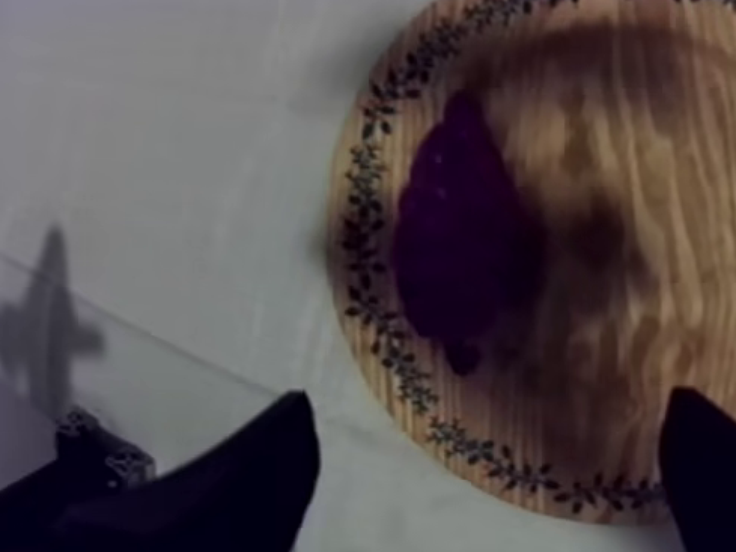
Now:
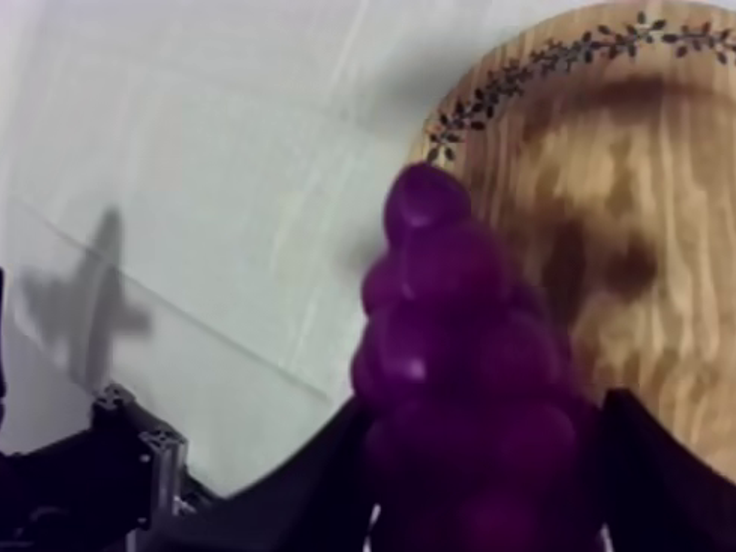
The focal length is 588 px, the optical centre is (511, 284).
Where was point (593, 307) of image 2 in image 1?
[560, 279]
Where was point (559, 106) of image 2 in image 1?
[499, 62]
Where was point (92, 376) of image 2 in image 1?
[54, 404]
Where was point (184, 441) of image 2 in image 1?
[150, 461]
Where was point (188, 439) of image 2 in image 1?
[155, 459]
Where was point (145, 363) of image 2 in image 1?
[103, 385]
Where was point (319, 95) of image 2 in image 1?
[247, 80]
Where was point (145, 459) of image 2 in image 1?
[112, 485]
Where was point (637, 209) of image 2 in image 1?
[596, 166]
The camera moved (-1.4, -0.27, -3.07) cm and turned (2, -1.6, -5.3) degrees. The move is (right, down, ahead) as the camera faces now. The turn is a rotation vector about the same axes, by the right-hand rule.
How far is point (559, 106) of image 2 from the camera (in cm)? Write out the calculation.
Match in image 1: (499, 62)
Lens distortion: too large to triangulate
Depth ≈ 31.3 cm
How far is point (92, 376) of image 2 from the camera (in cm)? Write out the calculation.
Match in image 1: (54, 404)
Lens distortion: too large to triangulate
Depth ≈ 41.2 cm
